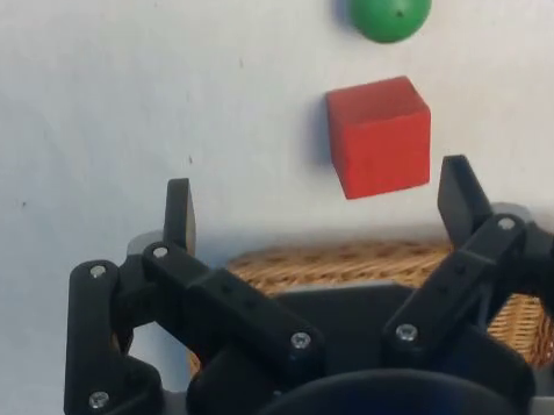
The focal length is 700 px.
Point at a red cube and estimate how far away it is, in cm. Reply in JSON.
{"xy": [378, 137], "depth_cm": 39.8}
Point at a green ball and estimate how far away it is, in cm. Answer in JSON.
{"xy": [388, 12], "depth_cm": 36.4}
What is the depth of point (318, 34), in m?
0.41
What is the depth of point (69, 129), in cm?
43.4
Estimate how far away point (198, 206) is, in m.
0.47
